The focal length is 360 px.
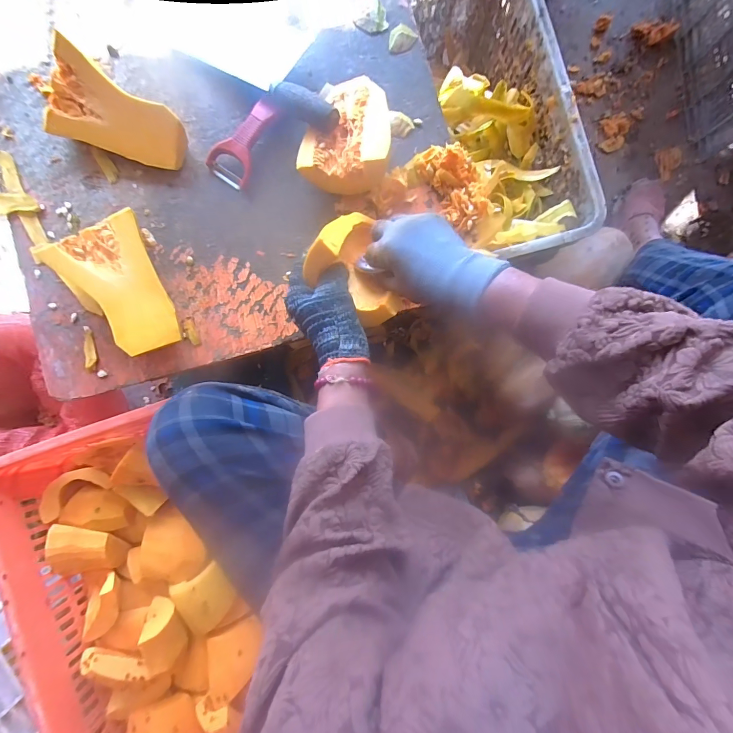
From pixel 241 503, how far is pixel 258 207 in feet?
1.191

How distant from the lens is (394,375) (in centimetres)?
75.9

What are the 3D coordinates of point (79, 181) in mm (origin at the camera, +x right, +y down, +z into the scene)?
(-377, -243, 479)

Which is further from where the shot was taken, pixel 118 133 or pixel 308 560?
pixel 118 133

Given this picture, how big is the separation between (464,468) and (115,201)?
28.46 inches

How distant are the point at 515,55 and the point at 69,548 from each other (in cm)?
100.5

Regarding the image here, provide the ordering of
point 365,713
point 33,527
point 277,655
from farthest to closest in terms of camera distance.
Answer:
point 33,527 > point 277,655 > point 365,713

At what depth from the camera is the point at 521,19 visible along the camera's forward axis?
55.7cm

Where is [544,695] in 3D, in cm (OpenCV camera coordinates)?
(8.5, 15.8, 17.5)

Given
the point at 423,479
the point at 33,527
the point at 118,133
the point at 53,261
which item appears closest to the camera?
the point at 53,261

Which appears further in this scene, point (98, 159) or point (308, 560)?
point (98, 159)

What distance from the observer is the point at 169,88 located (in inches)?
19.18

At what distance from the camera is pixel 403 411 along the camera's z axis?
0.761m

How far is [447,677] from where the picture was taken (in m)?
0.167

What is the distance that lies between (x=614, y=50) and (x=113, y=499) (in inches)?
52.22

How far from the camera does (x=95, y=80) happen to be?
17.02 inches

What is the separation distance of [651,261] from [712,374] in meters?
0.426

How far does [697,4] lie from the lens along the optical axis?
30.61 inches

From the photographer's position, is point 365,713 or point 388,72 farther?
point 388,72

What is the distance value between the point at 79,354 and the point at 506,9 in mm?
820

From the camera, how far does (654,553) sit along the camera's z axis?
0.196 meters

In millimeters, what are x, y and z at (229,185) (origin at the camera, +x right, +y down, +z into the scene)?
(-180, -237, 479)

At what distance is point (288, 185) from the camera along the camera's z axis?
1.567 ft
